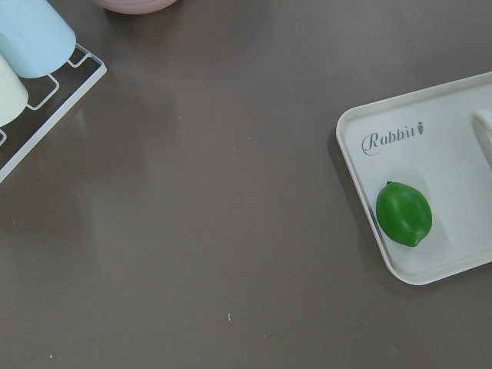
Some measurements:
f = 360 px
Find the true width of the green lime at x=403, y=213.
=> Around 6.6 cm, I'd say.
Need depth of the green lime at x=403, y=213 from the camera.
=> 37.9 cm.
